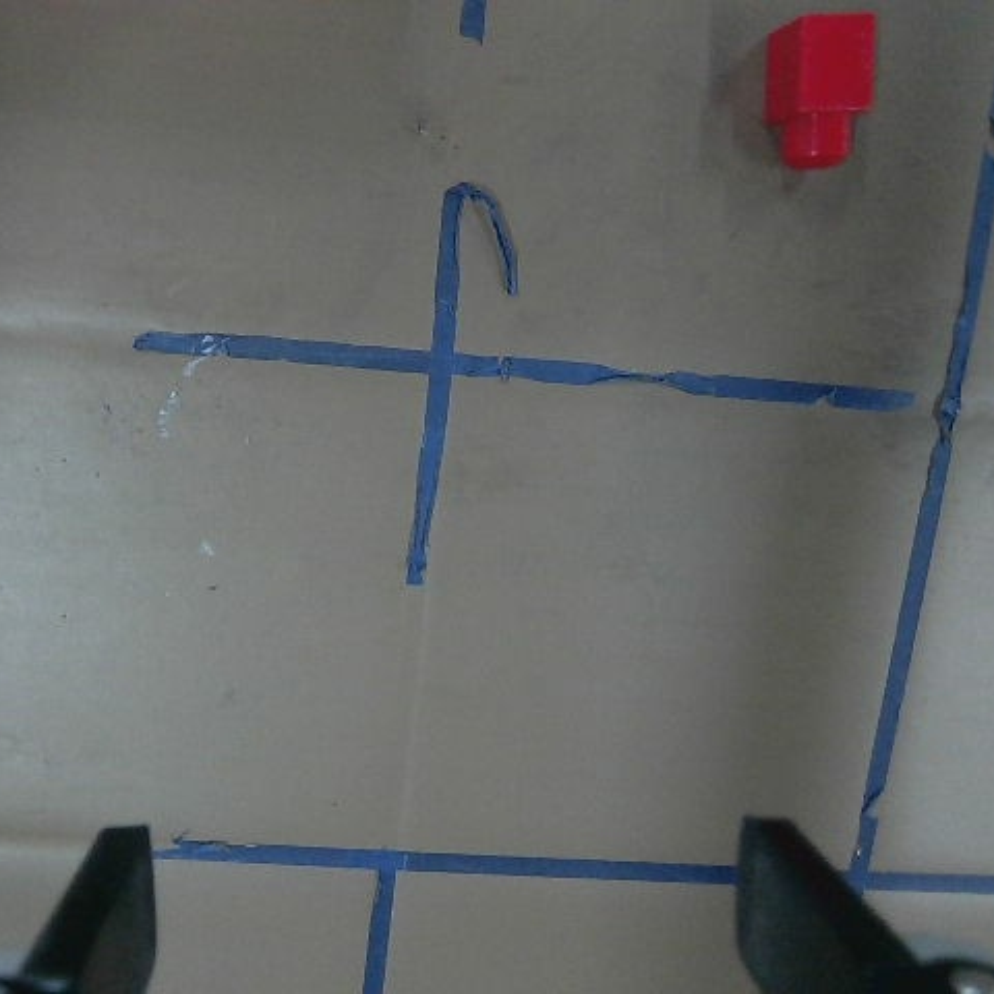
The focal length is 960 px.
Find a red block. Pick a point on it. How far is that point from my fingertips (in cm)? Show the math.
Where the fingertips would meet: pixel (439, 843), depth ≈ 16.0 cm
Red block: pixel (819, 77), depth ≈ 38.4 cm
Forward = object depth − fingertip depth = 38.4 − 16.0 = 22.4 cm
Right of the fingertips ≈ 16.8 cm
Down from the fingertips ≈ -22.6 cm
Straight-line distance = √(forward² + right² + down²) = √(22.4² + 16.8² + (-22.6)²) = 36.0 cm
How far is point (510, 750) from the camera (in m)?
0.462
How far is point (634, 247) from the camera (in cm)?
42.3
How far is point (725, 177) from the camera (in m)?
0.420
